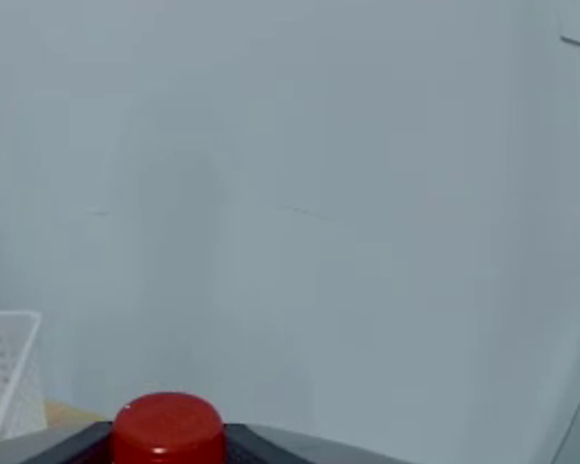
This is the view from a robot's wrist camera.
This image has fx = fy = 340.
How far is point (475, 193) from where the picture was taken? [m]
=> 0.686 m.
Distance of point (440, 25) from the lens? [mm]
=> 638 mm.
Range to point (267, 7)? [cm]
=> 62.8 cm.
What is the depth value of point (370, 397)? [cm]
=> 75.0 cm.
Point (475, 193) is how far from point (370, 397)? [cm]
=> 47.9 cm.
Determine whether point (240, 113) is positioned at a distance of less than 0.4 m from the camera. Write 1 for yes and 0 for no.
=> 0
